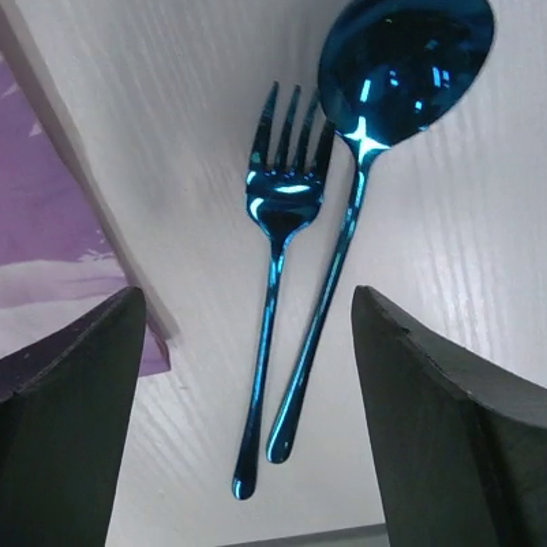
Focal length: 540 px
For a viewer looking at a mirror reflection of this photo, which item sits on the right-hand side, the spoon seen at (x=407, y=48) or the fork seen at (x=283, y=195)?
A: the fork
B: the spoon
A
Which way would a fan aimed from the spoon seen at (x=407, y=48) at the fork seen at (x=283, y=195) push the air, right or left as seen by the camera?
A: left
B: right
A
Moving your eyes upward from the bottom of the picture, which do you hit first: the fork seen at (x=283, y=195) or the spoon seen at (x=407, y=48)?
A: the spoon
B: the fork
B
